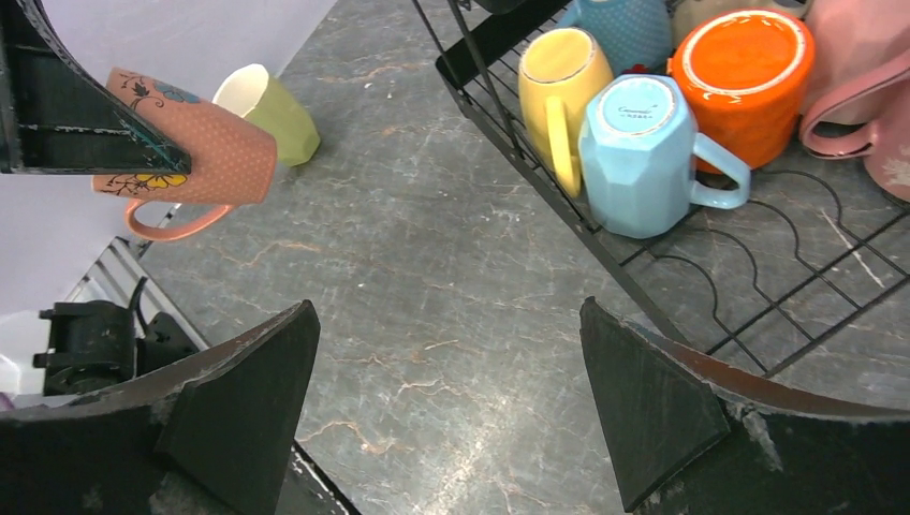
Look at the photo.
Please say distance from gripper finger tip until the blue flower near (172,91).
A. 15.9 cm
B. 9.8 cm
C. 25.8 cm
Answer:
C
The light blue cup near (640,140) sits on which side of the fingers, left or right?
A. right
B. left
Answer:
A
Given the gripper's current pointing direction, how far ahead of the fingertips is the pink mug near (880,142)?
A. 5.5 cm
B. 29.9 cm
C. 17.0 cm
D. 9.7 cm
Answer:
C
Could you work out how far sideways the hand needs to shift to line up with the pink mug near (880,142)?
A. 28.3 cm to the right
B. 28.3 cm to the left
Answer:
A
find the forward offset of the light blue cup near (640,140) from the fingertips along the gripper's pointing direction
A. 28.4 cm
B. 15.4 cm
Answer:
B
